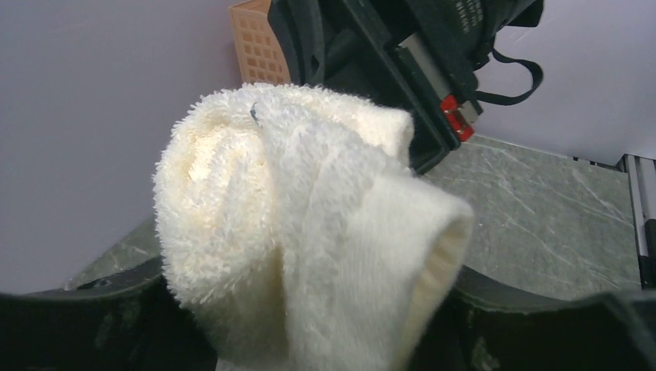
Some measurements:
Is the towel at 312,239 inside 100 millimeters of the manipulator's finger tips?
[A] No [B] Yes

[B]

